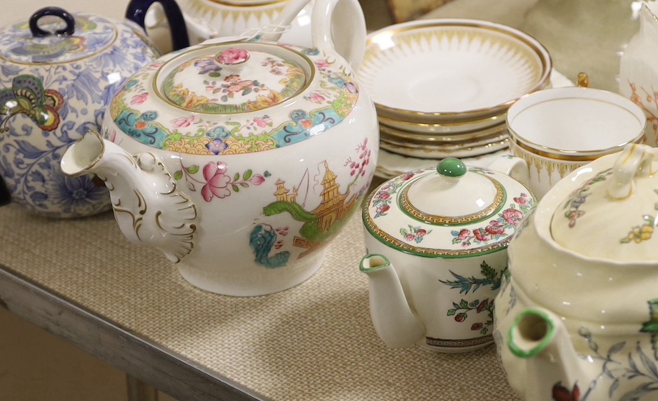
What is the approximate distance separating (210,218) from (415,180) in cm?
16

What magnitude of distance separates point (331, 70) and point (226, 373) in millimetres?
258

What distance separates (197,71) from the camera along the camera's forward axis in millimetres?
729

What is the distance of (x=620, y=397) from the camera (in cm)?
51

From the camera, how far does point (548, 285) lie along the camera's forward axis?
517 mm

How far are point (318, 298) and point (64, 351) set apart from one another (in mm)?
494

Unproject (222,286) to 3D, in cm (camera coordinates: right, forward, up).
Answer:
(-9, 79, -7)

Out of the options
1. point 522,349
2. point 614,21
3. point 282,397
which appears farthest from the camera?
point 614,21

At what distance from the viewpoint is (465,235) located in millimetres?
637

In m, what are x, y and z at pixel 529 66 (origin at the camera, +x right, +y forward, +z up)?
(0.21, 0.96, 0.14)

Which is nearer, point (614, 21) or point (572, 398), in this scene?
point (572, 398)

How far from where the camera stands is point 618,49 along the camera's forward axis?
3.44ft

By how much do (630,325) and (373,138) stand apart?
0.30 meters

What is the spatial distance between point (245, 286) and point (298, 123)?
17 centimetres

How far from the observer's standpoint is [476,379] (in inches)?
26.7

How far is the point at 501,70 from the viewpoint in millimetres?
986

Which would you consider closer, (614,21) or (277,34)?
(277,34)

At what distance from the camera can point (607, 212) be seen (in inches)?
20.6

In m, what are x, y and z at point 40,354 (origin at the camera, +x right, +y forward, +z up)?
(-0.35, 1.13, -0.19)

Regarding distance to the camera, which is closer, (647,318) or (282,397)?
(647,318)

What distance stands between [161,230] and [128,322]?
0.12 meters

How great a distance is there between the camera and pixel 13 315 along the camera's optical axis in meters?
1.06

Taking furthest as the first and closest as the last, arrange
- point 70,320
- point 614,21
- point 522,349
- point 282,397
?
1. point 614,21
2. point 70,320
3. point 282,397
4. point 522,349
